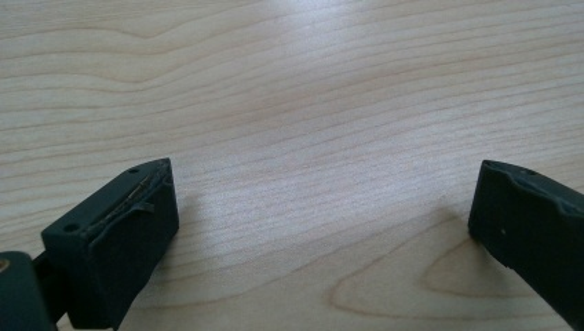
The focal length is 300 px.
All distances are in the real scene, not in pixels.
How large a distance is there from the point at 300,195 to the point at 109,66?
0.318 feet

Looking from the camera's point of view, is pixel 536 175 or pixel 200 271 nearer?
pixel 536 175

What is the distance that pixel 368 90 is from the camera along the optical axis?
11.8cm

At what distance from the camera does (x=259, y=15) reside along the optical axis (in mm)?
135

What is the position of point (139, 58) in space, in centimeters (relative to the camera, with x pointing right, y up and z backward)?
(-6.4, 4.5, -12.5)

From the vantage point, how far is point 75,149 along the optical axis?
4.25 inches

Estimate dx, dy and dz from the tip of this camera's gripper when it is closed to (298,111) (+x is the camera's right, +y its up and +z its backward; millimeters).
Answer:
(-8, 23, -2)

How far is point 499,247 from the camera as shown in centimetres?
7.2

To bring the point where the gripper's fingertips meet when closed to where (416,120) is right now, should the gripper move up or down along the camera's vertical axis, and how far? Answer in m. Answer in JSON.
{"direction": "up", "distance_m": 0.019}

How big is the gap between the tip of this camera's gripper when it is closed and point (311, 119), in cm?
1.9

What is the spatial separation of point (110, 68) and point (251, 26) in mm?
62

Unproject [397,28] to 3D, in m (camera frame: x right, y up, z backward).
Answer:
(0.046, 0.061, -0.131)

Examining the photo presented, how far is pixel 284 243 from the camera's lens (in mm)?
94

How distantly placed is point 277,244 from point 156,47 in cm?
9.9

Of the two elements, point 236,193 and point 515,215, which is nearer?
point 515,215

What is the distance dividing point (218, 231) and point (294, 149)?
3.8cm

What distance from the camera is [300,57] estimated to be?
4.91 inches

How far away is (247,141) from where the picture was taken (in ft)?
0.36

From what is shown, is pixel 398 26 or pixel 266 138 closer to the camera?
pixel 266 138

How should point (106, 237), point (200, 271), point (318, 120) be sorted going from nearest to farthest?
point (106, 237) → point (200, 271) → point (318, 120)

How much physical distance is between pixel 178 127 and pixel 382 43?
0.298 ft

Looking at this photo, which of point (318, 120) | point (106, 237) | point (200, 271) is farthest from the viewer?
point (318, 120)

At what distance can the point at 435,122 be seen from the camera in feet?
0.36

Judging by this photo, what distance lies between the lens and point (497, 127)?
0.11 metres

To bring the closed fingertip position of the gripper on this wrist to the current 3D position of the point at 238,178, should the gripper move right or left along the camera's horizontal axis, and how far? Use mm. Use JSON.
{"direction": "left", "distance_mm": 28}

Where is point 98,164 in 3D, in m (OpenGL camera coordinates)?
(-0.069, 0.000, -0.105)

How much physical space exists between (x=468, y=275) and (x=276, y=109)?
3.31 inches
